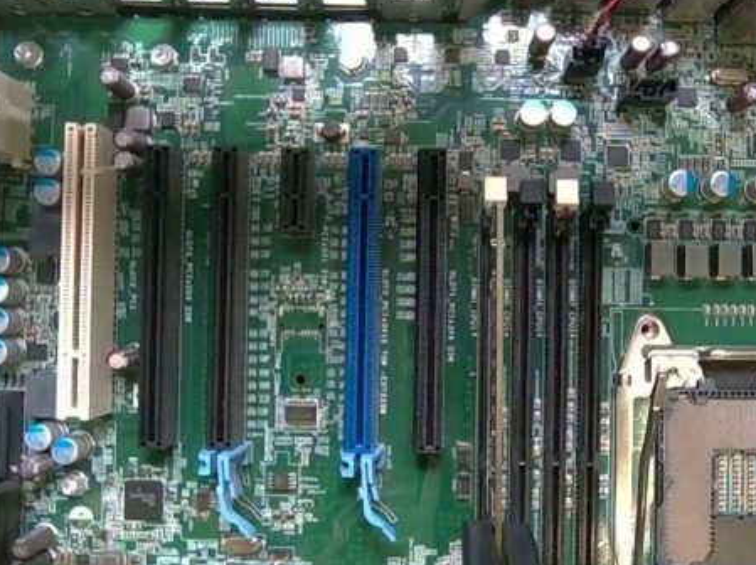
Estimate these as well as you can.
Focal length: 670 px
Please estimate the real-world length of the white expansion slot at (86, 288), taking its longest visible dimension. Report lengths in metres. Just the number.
0.085
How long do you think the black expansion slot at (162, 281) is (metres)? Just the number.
0.090
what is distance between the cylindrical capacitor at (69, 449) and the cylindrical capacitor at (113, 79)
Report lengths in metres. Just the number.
0.111
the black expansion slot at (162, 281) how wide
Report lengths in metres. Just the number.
0.012
